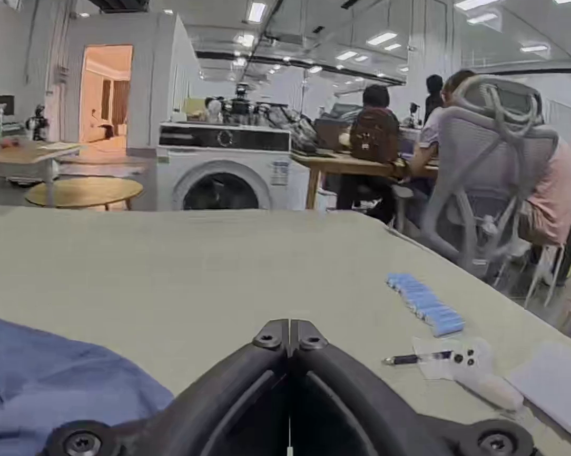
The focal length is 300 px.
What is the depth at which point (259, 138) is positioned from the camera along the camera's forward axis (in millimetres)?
1251

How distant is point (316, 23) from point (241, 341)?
8876 millimetres

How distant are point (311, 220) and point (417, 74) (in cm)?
628.9

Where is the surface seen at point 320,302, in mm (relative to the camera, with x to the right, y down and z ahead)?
(62, 134, 528)

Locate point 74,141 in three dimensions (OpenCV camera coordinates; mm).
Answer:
(-4372, -1658, 4983)

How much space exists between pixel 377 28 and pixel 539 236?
770.8 centimetres

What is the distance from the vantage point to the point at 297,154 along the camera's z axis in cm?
132.4

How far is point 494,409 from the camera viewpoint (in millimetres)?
278

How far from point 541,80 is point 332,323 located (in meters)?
8.622

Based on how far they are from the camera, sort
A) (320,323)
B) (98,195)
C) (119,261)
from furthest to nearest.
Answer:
(98,195) > (119,261) > (320,323)

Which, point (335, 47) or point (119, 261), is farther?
point (335, 47)

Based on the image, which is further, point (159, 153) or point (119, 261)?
point (159, 153)

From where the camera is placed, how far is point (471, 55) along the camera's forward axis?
523.6 centimetres

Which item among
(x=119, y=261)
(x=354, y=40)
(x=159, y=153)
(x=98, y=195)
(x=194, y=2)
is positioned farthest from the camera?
(x=354, y=40)

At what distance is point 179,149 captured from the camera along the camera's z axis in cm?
118.7

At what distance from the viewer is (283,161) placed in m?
1.302

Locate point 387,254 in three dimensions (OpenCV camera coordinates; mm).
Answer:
(268, 74, 757)

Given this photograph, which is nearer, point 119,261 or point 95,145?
point 119,261

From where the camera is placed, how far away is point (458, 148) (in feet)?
3.056

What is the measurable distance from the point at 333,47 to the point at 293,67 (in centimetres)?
151.0

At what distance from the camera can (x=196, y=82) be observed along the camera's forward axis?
22.110ft

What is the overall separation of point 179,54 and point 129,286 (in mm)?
6661

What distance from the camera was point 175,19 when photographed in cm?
474.3
